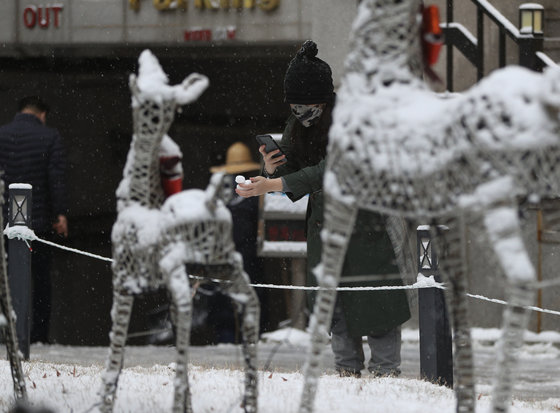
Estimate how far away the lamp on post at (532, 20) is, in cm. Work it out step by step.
Opposite edges: (531, 2), (531, 34)
True span: about 25.5 cm
Apparent span = 34 - 2 = 32 px
Focal length: about 2100 px
Distance = focal length * true span / apparent span = 2100 * 25.5 / 32 = 1673.4 cm
